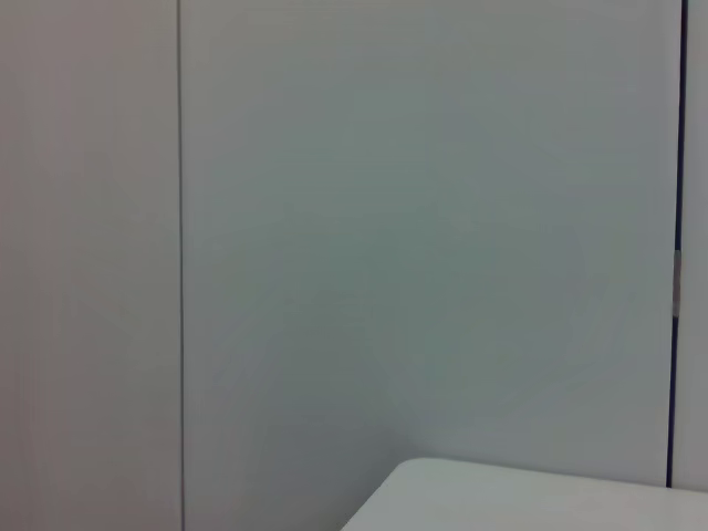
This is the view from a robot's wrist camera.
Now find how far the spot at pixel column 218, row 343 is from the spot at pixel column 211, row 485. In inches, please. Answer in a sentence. The segment joining the spot at pixel column 211, row 485 and the spot at pixel column 218, row 343 has a length of 5.2 inches.
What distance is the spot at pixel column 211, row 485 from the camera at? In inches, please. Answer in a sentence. The range from the camera to the spot at pixel column 211, row 485 is 24.3 inches.
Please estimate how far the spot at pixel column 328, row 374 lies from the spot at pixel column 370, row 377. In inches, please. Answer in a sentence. The distance separating the spot at pixel column 328, row 374 and the spot at pixel column 370, row 377 is roughly 1.5 inches.
